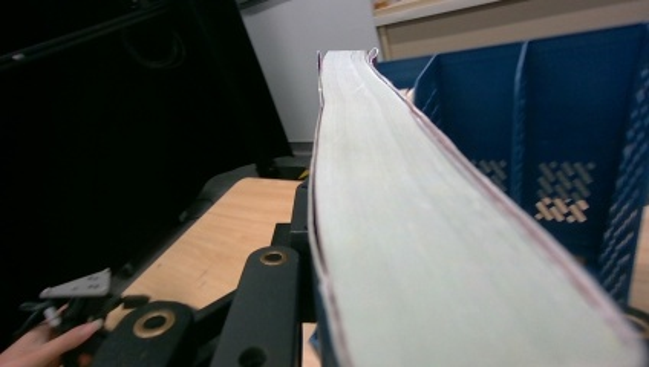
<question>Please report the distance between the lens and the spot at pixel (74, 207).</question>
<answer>Maybe 134.3 centimeters.</answer>
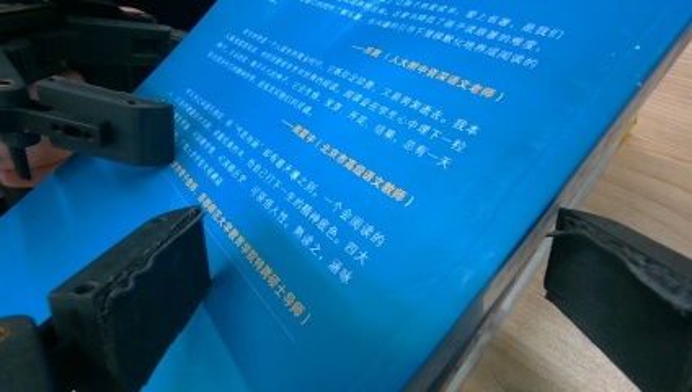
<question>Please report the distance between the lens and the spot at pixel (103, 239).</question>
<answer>Maybe 11.5 centimeters.</answer>
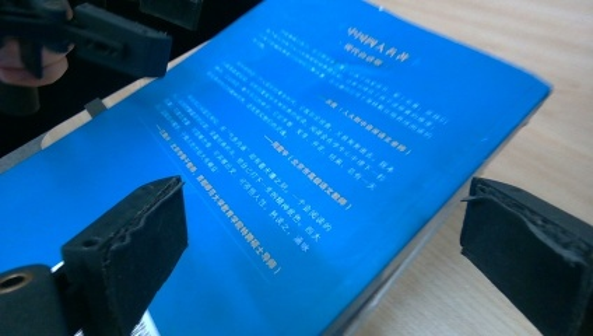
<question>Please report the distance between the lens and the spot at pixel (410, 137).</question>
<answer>Maybe 14.1 centimeters.</answer>
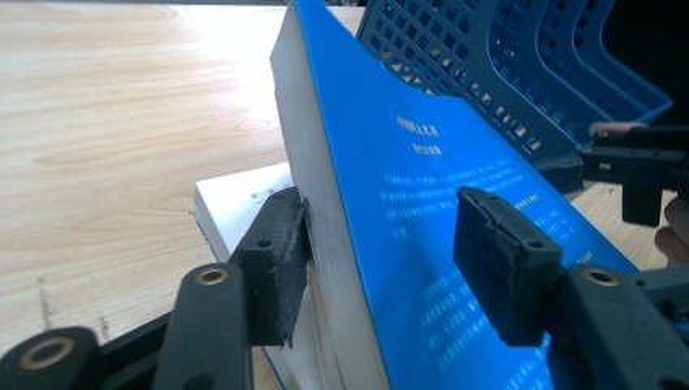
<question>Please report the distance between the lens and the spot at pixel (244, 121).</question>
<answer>Maybe 29.0 centimeters.</answer>
